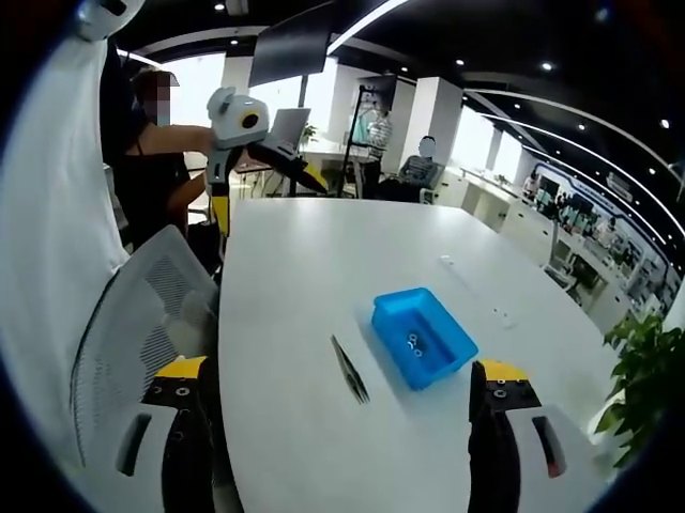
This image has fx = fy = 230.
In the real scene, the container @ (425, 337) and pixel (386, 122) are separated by 2.1 m, point to point.
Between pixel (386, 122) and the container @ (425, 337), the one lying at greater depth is pixel (386, 122).
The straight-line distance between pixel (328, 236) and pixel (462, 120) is 5.0 m.
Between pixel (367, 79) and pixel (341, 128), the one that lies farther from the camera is pixel (341, 128).
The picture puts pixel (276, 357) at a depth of 0.3 m.
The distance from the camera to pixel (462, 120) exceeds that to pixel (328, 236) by 3.1 m.
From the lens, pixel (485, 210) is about 3.0 m away.
